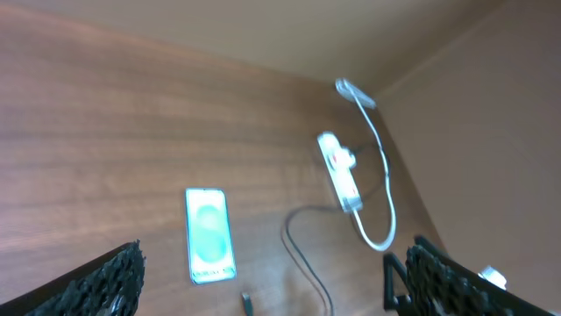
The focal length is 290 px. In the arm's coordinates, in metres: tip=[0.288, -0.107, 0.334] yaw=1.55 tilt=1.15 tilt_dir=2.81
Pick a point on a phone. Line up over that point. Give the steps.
Phone: at (209, 237)
Where the gripper would land: below the picture
Gap right in the picture: about 0.102 m
Gap up in the picture: about 0.123 m
Picture right, in the arm's axes = (cos(yaw), sin(yaw)) = (cos(1.55), sin(1.55)) = (0.021, 1.000)
Picture up, in the arm's axes = (-sin(yaw), cos(yaw)) = (-1.000, 0.021)
Move = gap right * picture right + gap up * picture up = 0.102 * (0.021, 1.000) + 0.123 * (-1.000, 0.021) = (-0.121, 0.105) m
Target = tip + move = (0.288, -0.107) + (-0.121, 0.105) = (0.167, -0.002) m
Distance to move = sqrt((-0.121)^2 + 0.105^2) = 0.160 m
Lined up before moving (within 0.02 m)? 0.160 >= 0.02, so no
